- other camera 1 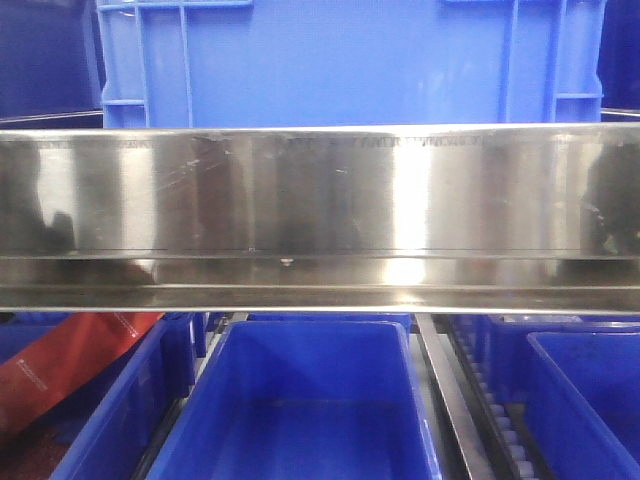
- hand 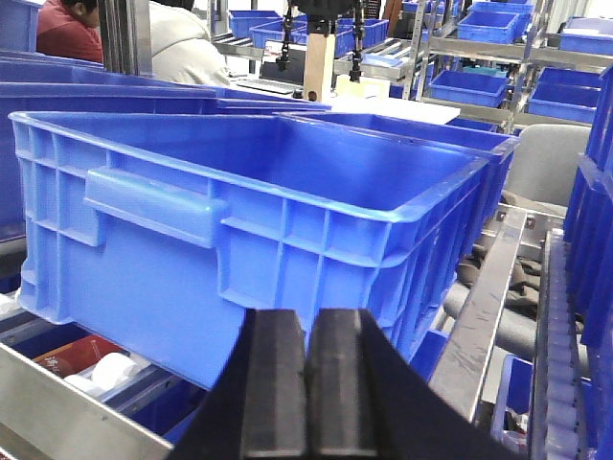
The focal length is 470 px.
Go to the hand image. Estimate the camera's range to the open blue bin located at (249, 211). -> approximately 28.1 centimetres
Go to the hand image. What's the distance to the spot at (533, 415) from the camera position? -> approximately 39.6 centimetres
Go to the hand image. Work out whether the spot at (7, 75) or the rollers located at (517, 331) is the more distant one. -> the rollers located at (517, 331)
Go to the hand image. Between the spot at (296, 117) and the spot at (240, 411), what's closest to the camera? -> the spot at (240, 411)
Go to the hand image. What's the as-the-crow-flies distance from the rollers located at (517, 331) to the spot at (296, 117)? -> approximately 82.7 centimetres
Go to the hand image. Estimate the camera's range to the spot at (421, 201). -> approximately 28.8 centimetres
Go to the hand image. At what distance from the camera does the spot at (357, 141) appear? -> approximately 66.3 centimetres
